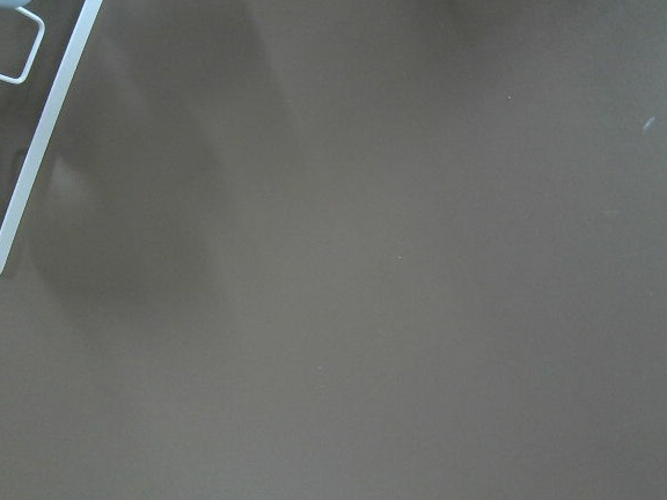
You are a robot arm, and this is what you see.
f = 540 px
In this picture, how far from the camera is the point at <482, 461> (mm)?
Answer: Approximately 328 mm.
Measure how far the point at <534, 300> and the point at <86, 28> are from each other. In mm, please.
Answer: Approximately 336 mm.
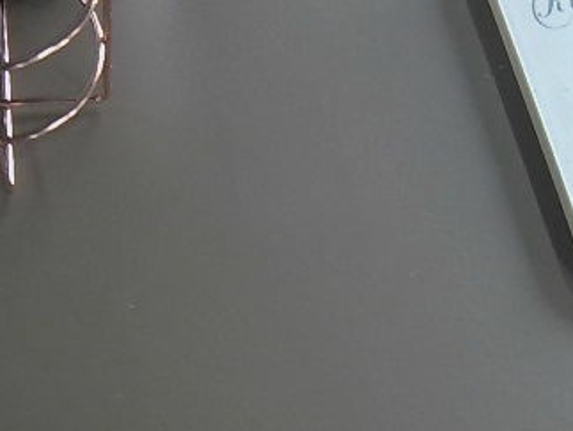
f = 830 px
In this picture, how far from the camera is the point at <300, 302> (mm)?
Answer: Approximately 382 mm.
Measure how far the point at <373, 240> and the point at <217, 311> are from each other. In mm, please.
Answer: Approximately 85 mm.
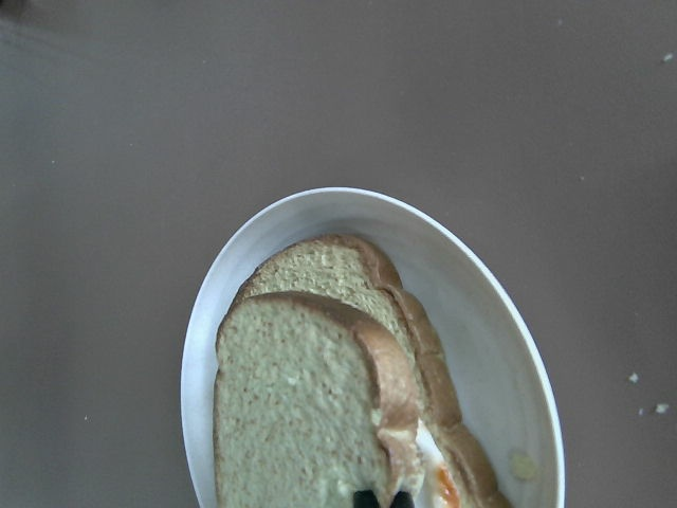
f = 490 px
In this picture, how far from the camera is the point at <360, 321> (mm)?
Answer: Approximately 141 mm.
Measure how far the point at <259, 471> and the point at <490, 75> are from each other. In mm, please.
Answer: Approximately 171 mm.
